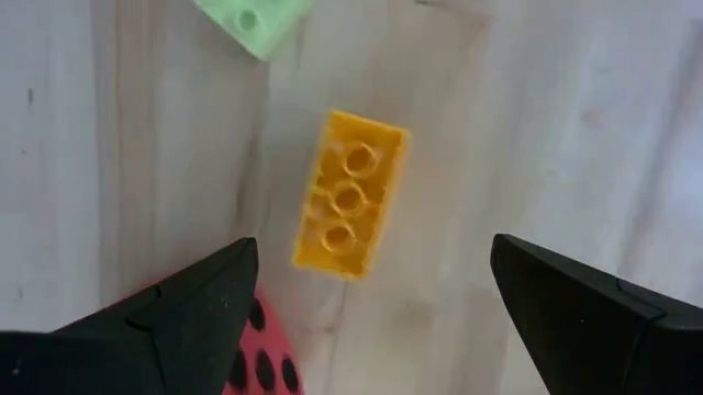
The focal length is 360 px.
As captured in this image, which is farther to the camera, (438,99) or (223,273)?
(438,99)

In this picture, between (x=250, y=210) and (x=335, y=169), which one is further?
(x=250, y=210)

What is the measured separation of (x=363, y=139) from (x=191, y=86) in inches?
3.03

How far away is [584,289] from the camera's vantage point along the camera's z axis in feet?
0.233

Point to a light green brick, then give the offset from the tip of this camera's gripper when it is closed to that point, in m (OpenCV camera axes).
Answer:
(254, 21), offset (-0.045, -0.081, 0.018)

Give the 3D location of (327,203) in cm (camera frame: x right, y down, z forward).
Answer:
(-0.9, 0.3, 13.9)

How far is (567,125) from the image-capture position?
0.158 meters

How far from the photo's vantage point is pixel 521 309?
9.3 centimetres

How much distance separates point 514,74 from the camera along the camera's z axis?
15.3 cm

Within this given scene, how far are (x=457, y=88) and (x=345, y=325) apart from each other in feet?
0.401

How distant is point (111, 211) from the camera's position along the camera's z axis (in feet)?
0.524

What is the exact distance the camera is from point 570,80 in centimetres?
15.4

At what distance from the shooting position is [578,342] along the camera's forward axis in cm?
7.3

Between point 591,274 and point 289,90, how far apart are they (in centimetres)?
12.4

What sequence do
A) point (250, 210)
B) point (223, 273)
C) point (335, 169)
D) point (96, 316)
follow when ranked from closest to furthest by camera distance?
point (96, 316)
point (223, 273)
point (335, 169)
point (250, 210)

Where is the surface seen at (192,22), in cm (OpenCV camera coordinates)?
(-6.4, -7.0, 14.4)

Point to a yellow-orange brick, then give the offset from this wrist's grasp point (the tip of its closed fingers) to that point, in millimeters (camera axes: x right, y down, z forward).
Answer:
(349, 195), offset (-11, -18, 31)

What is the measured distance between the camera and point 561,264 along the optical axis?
8.3 cm

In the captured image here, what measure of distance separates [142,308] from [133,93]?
0.119 m
